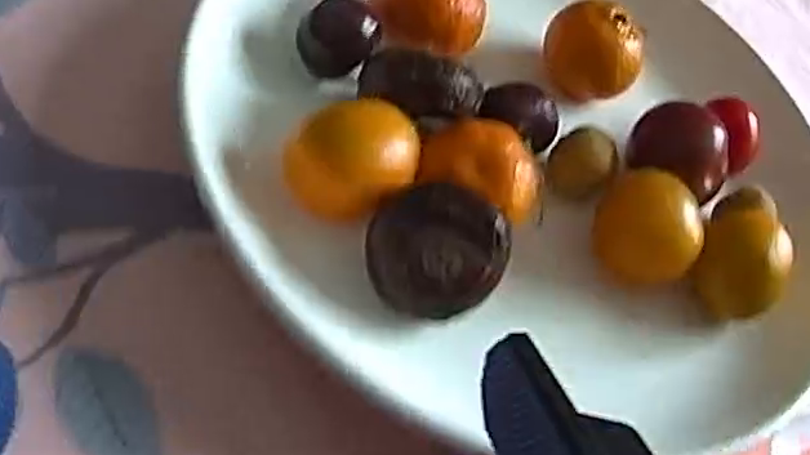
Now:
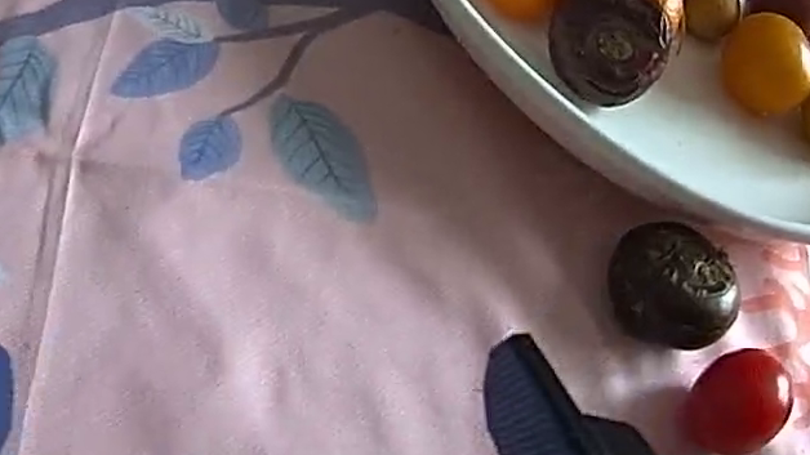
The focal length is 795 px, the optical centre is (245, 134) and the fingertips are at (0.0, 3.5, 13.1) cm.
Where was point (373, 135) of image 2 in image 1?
[165, 384]
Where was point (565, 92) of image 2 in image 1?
[377, 322]
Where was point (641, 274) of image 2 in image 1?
out of view
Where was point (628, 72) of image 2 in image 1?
[459, 287]
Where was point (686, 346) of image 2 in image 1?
out of view
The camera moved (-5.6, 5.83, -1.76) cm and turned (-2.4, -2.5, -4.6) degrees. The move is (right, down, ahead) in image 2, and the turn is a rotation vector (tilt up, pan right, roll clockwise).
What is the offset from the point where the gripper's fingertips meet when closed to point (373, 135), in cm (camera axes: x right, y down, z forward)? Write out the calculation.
Same point in image 1: (165, 384)
Lens distortion: small
With the camera's turn undone = (165, 384) rotated by (2.4, 2.5, 4.6) degrees = (182, 341)
Disparity in y = 341 - 135 = 206 px
Pixels from centre = 341 - 134 = 207 px
Depth = (focal length * move down - pixels from centre * move ahead) / disparity = (795 * 5.83 - 207 * (-1.76)) / 206 = (4634.85 - (-364.32)) / 206 = 4999.17 / 206 = 24.3 cm
Right of the camera = (x - centre x) * depth / focal length = (373 - 245) * 24.3 / 795 = 3.9 cm
Down from the camera = (y - centre y) * depth / focal length = (135 - 134) * 24.3 / 795 = 0.0 cm
Offset = (right, down, depth) - fingertips = (3.9, 0.0, 24.3) - (0.0, 3.5, 13.1) = (3.9, -3.5, 11.2) cm
Is that point where the fingertips would close? no
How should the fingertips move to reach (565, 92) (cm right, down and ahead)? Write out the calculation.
Same point in image 1: (377, 322)
Lens distortion: noticeable, but triangulation still works here
With the camera's turn undone = (377, 322) rotated by (2.4, 2.5, 4.6) degrees = (397, 300)
Disparity in y = 300 - 92 = 208 px
Pixels from centre = 300 - 134 = 166 px
Depth = (focal length * move down - pixels from centre * move ahead) / disparity = (795 * 5.83 - 166 * (-1.76)) / 208 = (4634.85 - (-292.16)) / 208 = 4927.01 / 208 = 23.7 cm
Right of the camera ~ 10.1 cm
Down from the camera ~ -1.4 cm
Offset = (right, down, depth) - fingertips = (10.1, -1.4, 23.7) - (0.0, 3.5, 13.1) = (10.1, -4.9, 10.6) cm
Is that point where the fingertips would close? no
